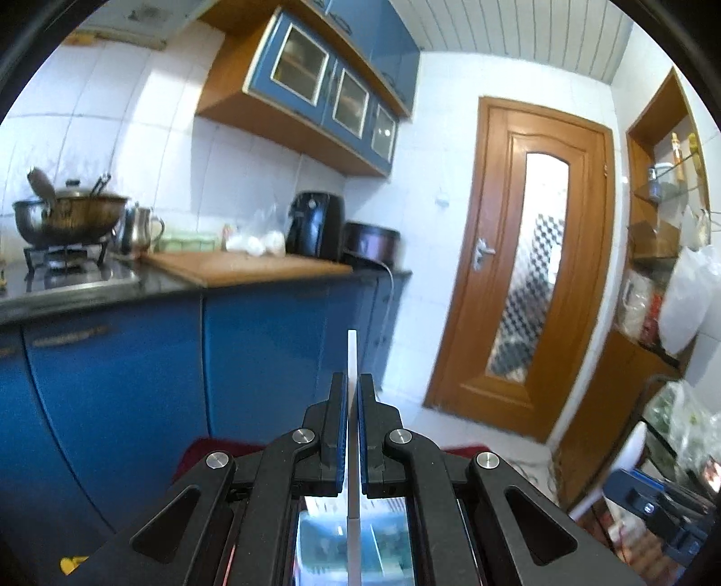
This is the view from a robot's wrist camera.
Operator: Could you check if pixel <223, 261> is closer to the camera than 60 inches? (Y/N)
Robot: Y
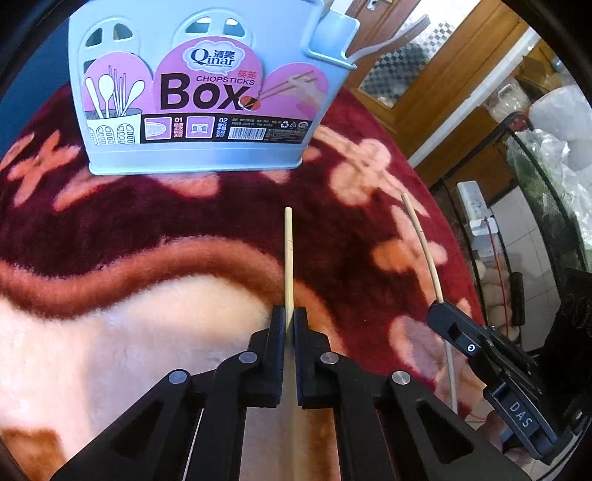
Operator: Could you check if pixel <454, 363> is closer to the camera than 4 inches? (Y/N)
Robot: N
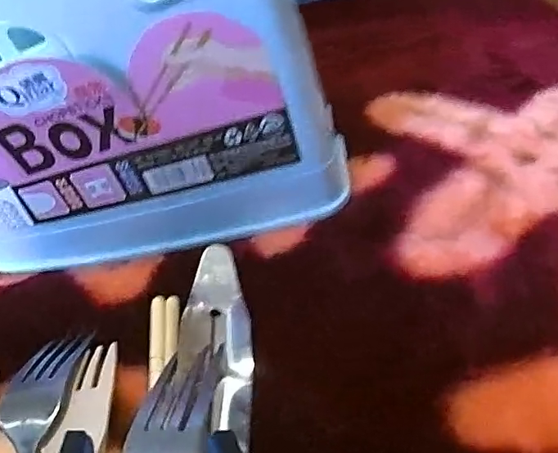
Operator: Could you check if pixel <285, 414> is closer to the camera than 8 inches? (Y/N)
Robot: Y
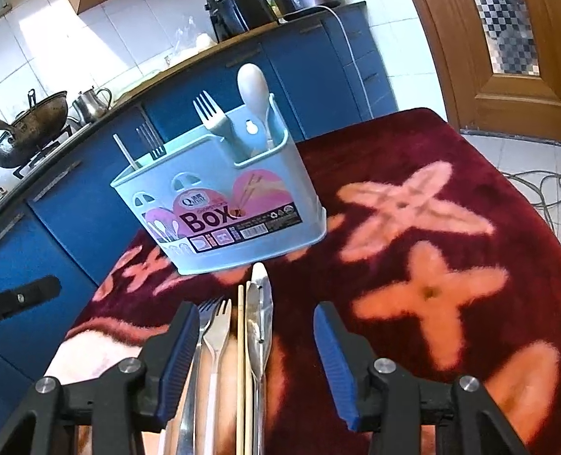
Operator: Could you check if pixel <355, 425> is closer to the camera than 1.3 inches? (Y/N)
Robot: N
